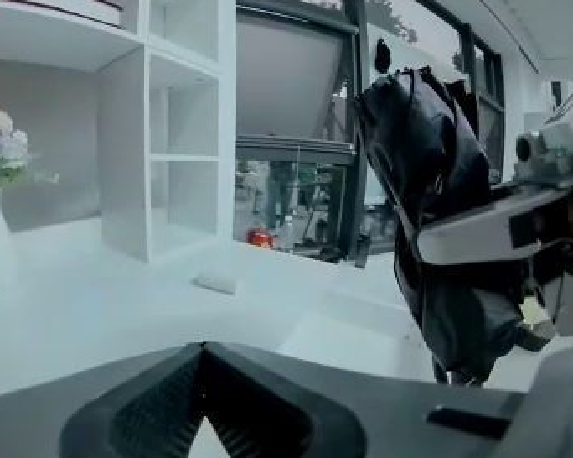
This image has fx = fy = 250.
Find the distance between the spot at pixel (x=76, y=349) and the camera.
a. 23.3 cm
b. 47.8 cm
a. 23.3 cm
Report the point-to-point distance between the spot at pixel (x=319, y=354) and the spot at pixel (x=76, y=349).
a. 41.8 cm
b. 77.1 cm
a. 41.8 cm
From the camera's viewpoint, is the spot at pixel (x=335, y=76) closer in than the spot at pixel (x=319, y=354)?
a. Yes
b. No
b. No
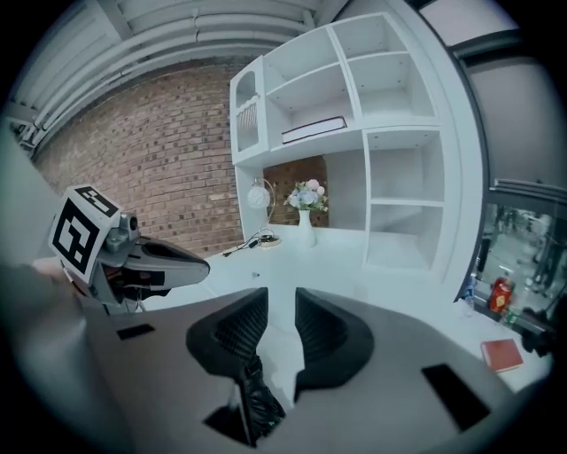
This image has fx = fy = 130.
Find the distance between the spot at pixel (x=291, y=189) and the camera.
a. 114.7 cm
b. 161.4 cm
a. 114.7 cm
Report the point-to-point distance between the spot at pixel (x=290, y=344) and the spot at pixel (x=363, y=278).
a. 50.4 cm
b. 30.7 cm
b. 30.7 cm
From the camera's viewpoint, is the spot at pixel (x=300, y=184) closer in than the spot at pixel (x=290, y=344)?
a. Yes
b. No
b. No
